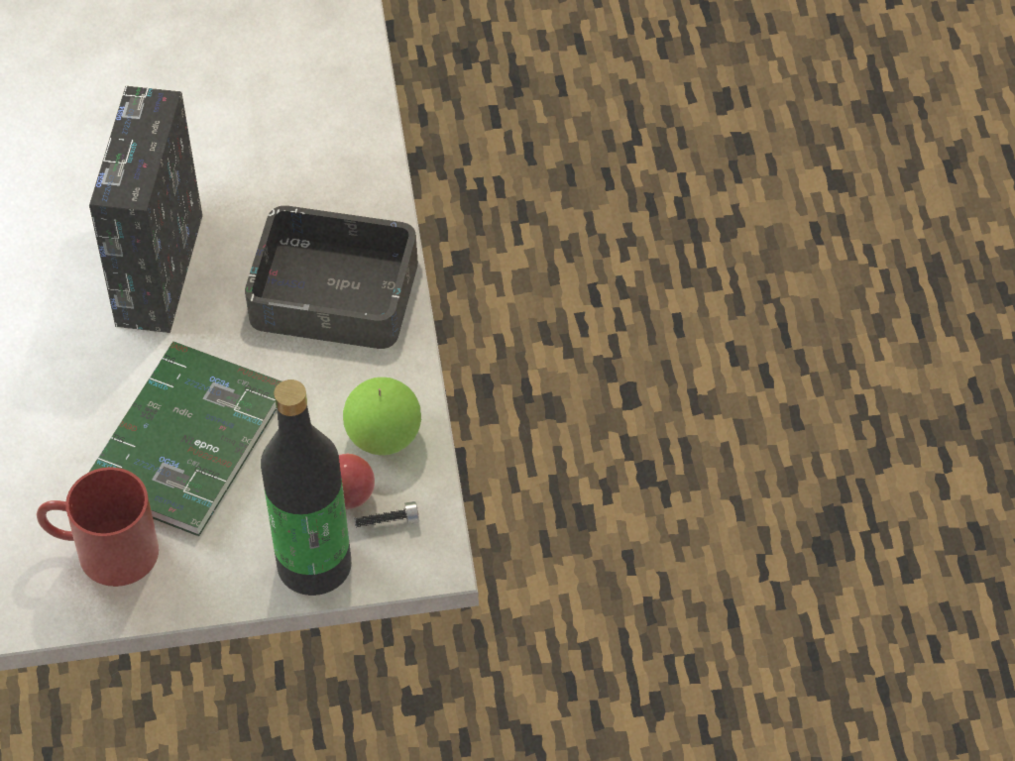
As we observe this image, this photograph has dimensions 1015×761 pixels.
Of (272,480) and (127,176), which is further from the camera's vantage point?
(127,176)

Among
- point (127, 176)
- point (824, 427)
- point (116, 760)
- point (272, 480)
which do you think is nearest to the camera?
point (272, 480)

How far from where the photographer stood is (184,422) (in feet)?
10.321

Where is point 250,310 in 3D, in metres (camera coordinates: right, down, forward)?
(-0.274, -0.074, 3.212)

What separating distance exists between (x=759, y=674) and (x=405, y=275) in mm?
1078

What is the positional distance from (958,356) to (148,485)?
1621 millimetres

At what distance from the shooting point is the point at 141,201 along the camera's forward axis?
3071mm

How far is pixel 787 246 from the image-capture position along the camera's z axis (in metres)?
4.476

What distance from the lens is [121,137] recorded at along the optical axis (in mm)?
3122

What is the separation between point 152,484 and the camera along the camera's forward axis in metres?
3.102

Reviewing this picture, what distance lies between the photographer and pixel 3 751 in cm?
401.3

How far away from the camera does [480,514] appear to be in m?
4.213

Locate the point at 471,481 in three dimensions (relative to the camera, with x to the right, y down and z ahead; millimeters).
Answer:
(-51, 142, 4246)

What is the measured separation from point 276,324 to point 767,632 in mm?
1134

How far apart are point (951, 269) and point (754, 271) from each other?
289 mm

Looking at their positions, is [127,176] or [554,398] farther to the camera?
[554,398]

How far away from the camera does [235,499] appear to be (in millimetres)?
3109

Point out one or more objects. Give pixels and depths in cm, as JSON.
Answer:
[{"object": "bin", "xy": [332, 276], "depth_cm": 327.0}, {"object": "box", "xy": [147, 208], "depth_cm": 306.6}]
